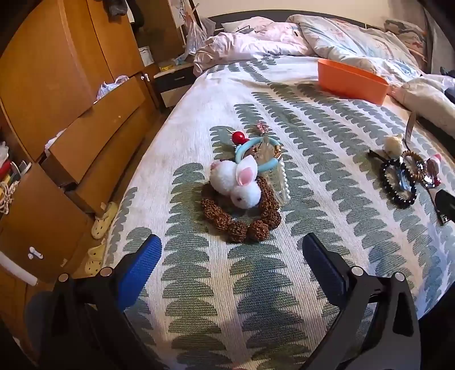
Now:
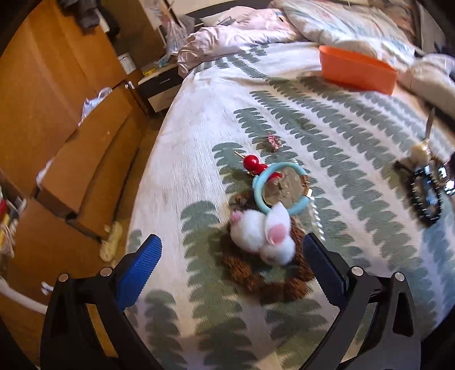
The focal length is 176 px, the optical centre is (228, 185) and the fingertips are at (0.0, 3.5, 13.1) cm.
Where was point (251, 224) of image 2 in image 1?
[226, 168]
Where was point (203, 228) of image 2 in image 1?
[190, 182]
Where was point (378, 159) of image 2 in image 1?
[352, 148]
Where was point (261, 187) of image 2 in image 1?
[242, 153]
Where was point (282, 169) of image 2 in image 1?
[261, 141]
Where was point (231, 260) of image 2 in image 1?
[207, 202]
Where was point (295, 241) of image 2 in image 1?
[261, 190]
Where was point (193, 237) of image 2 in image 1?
[180, 188]
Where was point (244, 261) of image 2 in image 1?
[218, 205]
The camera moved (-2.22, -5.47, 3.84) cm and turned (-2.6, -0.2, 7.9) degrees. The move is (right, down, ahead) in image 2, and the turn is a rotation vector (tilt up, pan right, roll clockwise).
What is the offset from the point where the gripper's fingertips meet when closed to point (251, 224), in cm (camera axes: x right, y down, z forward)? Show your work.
Same point in image 1: (226, 168)
Lens distortion: small
Without the rotation = (226, 168) rotated by (2.6, 0.2, -7.9) degrees = (224, 160)
Disparity in y = 160 - 224 = -64 px
Pixels from centre = 160 - 185 = -25 px
Depth = (focal length * move down - pixels from centre * move ahead) / disparity = (176 * (-5.47) - (-25) * 3.84) / (-64) = (-962.72 - (-96)) / (-64) = -866.72 / (-64) = 13.5 cm
Right of the camera = (x - centre x) * depth / focal length = (251 - 228) * 13.5 / 176 = 1.8 cm
Down from the camera = (y - centre y) * depth / focal length = (224 - 185) * 13.5 / 176 = 3.0 cm
Offset = (right, down, depth) - fingertips = (1.8, 3.0, 13.5) - (0.0, 3.5, 13.1) = (1.8, -0.5, 0.4) cm
Between the fingers? maybe
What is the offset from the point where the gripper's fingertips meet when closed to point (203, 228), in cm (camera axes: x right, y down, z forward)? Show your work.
Same point in image 1: (190, 182)
Lens distortion: small
Without the rotation = (190, 182) rotated by (2.6, 0.2, -7.9) degrees = (190, 179)
Disparity in y = 179 - 228 = -49 px
Pixels from centre = 179 - 185 = -6 px
Depth = (focal length * move down - pixels from centre * move ahead) / disparity = (176 * (-5.47) - (-6) * 3.84) / (-49) = (-962.72 - (-23.04)) / (-49) = -939.68 / (-49) = 19.2 cm
Right of the camera ~ -2.9 cm
Down from the camera ~ 4.9 cm
Offset = (right, down, depth) - fingertips = (-2.9, 4.9, 19.2) - (0.0, 3.5, 13.1) = (-2.9, 1.4, 6.1) cm
Between the fingers? no
